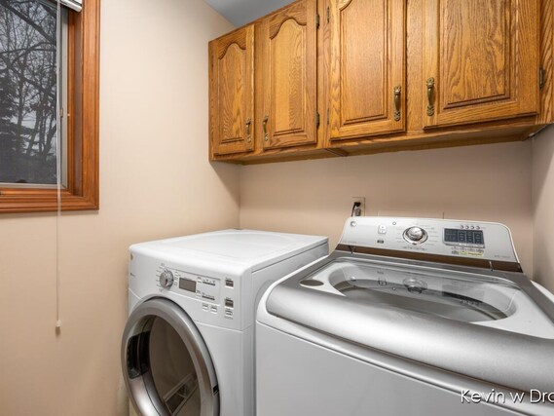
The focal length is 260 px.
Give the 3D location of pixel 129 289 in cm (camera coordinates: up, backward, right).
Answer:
(-37, -118, -67)

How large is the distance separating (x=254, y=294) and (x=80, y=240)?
0.84 metres

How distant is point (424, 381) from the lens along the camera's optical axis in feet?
1.62

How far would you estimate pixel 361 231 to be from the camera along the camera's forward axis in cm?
116

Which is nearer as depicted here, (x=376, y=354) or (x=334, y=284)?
(x=376, y=354)

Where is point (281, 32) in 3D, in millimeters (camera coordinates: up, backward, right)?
(916, -1358, 26)

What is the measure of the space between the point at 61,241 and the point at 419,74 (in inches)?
62.4

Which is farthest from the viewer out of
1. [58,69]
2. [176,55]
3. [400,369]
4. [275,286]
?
[176,55]

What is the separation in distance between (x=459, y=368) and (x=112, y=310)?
138cm

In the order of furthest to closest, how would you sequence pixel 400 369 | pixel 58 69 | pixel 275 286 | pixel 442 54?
pixel 58 69, pixel 442 54, pixel 275 286, pixel 400 369

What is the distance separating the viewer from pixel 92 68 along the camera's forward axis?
114 cm

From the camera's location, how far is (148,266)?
3.50 ft

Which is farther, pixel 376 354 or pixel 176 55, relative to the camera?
pixel 176 55

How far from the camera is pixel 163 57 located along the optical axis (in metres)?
1.43

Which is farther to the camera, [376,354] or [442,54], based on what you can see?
[442,54]

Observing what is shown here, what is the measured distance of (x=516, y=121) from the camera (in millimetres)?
863

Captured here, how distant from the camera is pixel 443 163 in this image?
126cm

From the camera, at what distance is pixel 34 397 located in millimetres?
1019

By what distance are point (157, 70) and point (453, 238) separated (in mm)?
1620

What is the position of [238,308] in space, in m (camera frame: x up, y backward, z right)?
(-0.31, -0.81, -0.12)

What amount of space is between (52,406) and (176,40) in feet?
6.05

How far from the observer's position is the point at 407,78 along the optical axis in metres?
1.03

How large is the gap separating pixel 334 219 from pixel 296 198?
30 cm
